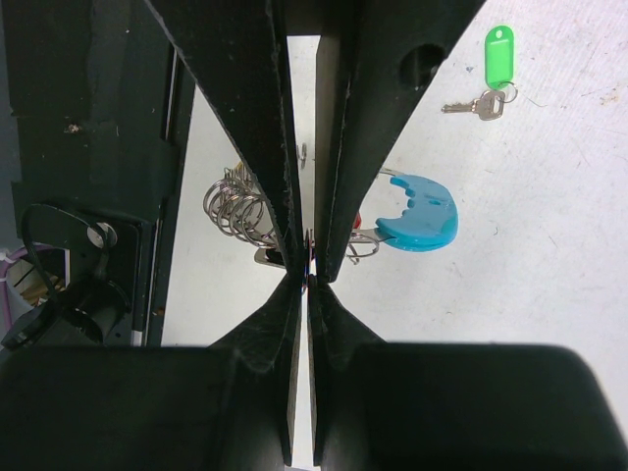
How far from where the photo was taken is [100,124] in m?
0.349

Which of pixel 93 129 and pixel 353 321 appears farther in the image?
pixel 93 129

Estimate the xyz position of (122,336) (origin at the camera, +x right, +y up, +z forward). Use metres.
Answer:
(-0.218, -0.117, 0.442)

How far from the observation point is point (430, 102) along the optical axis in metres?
0.337

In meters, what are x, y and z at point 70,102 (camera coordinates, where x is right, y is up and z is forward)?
(-0.216, 0.117, 0.341)

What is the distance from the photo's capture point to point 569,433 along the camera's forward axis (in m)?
0.029

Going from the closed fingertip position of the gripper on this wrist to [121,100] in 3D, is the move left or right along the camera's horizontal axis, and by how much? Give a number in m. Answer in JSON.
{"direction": "left", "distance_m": 0.166}

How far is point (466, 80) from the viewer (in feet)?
1.077

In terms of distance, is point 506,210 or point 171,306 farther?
point 171,306

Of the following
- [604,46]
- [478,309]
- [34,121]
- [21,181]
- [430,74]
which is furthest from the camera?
[478,309]

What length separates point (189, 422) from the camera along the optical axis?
0.029 m

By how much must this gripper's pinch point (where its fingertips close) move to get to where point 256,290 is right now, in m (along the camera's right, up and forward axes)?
(-0.058, -0.044, 0.281)

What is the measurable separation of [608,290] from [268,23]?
0.501m

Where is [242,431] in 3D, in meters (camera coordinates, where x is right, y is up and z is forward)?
(-0.008, -0.024, 0.047)

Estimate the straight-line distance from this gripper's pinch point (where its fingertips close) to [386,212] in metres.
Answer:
0.251

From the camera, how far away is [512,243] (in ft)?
1.305

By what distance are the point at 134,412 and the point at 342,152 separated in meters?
0.071

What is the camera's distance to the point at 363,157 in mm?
90

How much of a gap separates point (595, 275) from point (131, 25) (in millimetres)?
512

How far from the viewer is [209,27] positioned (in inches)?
2.45

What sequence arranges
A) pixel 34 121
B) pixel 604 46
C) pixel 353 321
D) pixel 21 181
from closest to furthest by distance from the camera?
pixel 353 321 → pixel 604 46 → pixel 34 121 → pixel 21 181

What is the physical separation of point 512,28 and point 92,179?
398mm

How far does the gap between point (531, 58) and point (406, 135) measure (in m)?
0.117

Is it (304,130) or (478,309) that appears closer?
(304,130)

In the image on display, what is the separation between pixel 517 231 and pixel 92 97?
424 mm

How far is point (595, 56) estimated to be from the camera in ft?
1.042

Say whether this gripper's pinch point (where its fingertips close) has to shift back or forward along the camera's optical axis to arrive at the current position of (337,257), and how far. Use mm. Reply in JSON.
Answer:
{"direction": "back", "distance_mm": 29}
